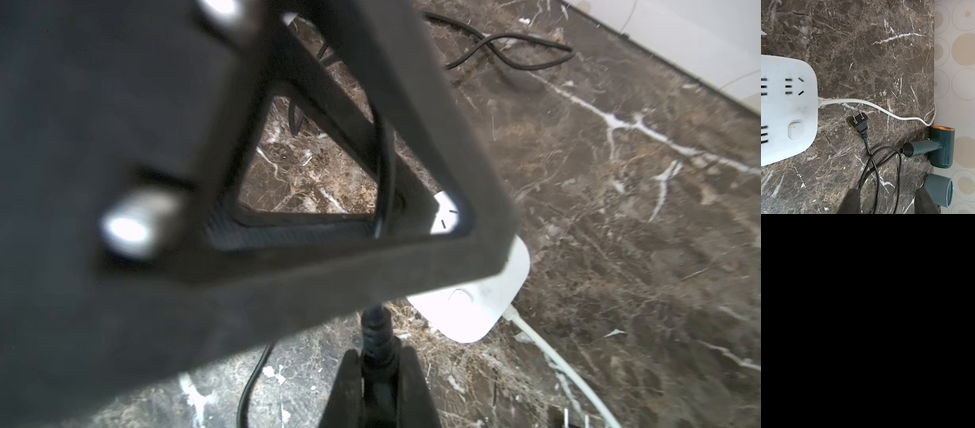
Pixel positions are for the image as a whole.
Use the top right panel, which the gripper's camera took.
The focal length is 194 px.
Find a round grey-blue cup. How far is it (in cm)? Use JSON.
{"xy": [939, 190], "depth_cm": 56.5}
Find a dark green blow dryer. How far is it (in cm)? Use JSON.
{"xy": [939, 148], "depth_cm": 57.1}
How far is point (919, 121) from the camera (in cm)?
55.9
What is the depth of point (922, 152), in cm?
48.7
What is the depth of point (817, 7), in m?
0.263
